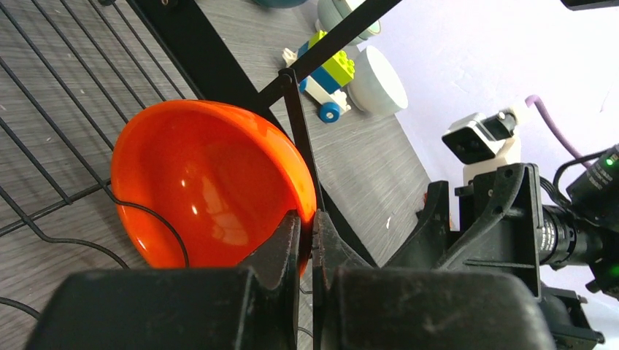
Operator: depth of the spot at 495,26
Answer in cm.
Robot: Roughly 58 cm.
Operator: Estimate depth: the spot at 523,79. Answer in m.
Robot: Roughly 0.57 m.
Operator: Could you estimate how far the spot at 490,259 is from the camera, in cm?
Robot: Roughly 23 cm.
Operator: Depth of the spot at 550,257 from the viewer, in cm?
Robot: Roughly 27 cm.
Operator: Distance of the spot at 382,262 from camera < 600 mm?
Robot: Yes.
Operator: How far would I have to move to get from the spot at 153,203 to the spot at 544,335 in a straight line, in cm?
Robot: Roughly 18 cm.
